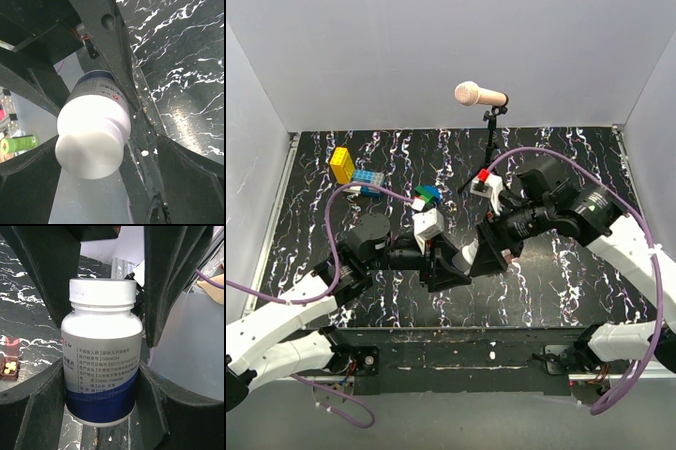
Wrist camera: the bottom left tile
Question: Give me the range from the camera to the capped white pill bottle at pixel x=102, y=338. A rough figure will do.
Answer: 4 in or so.

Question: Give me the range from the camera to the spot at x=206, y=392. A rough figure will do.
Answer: 20 in or so.

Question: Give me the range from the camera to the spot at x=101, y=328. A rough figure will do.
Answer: 4 in or so.

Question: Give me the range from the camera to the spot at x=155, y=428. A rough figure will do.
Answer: 3 in or so.

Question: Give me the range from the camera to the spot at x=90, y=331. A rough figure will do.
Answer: 4 in or so.

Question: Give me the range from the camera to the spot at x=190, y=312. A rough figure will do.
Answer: 27 in or so.

